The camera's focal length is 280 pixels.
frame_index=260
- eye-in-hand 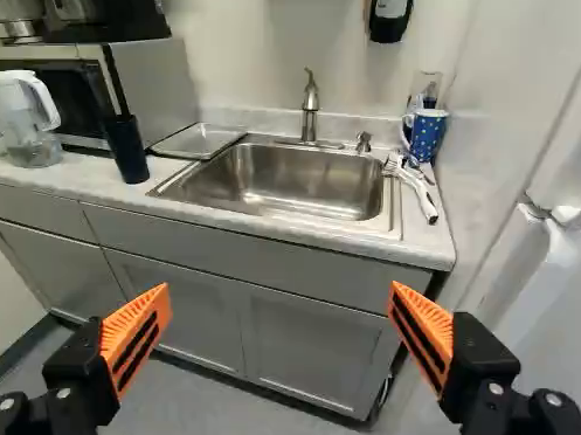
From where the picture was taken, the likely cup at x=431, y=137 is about 860 mm away.
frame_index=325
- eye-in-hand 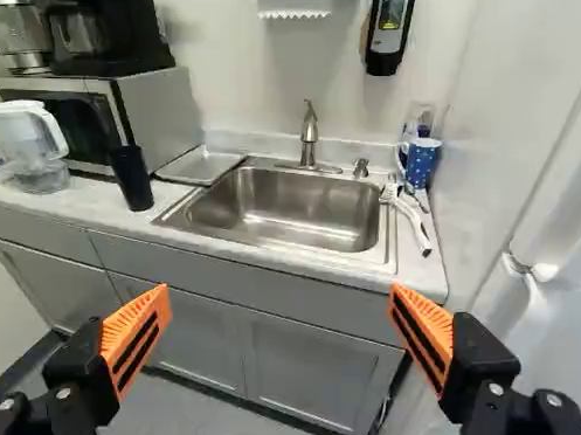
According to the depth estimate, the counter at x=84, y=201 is 845 mm from the camera.
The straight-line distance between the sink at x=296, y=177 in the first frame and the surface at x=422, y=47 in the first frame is 568 mm.
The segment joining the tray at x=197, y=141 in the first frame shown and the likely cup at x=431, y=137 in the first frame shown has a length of 784 mm.
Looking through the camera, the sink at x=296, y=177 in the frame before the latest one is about 1066 mm away.
